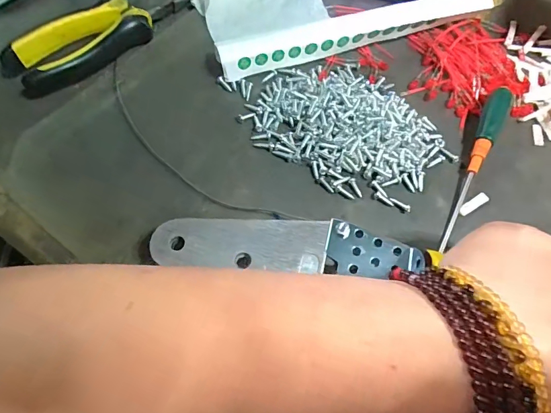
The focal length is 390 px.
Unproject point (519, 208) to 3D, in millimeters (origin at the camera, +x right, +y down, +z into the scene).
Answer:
(164, 1, 267)

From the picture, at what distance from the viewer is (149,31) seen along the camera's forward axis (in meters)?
0.301

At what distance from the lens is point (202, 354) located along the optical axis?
12.5 centimetres

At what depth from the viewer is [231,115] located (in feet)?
0.925

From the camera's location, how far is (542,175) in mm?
280

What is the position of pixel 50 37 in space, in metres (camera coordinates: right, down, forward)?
(-0.166, -0.125, 0.285)

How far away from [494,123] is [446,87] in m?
0.049

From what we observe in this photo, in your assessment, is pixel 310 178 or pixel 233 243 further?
pixel 310 178

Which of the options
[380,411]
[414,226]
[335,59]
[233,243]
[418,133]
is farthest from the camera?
[335,59]

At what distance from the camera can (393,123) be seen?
0.899 ft

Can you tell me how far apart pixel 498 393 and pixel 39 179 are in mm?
261

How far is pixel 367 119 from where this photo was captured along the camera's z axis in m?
0.271

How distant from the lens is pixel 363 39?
0.305 m

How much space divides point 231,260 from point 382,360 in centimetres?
10.3

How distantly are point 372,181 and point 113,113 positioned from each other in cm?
18.2

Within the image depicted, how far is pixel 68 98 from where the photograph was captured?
275 mm

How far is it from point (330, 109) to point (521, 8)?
0.760ft

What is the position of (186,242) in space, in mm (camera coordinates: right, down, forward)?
(-47, 19, 207)

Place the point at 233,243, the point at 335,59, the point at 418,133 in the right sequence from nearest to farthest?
the point at 233,243 → the point at 418,133 → the point at 335,59

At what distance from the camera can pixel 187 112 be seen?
0.284 meters

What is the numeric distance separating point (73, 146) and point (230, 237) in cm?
12.8

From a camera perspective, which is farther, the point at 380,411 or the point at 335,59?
the point at 335,59

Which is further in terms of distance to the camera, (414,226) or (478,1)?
(478,1)
